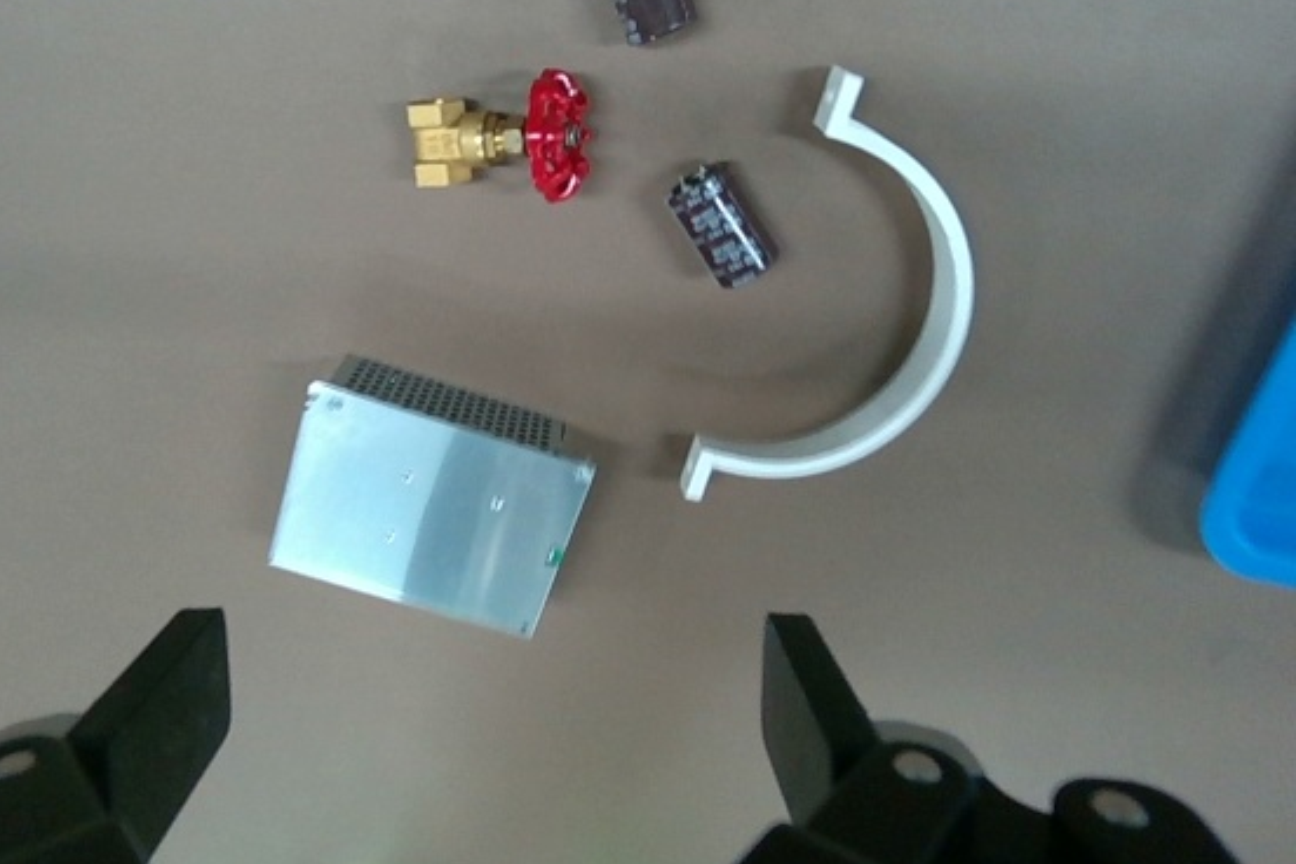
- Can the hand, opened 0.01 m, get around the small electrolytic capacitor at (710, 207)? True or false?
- false
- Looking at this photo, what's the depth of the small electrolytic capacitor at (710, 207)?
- 0.375 m
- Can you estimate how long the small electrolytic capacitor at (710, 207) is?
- 0.051 m
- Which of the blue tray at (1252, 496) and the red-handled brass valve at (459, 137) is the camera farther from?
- the blue tray
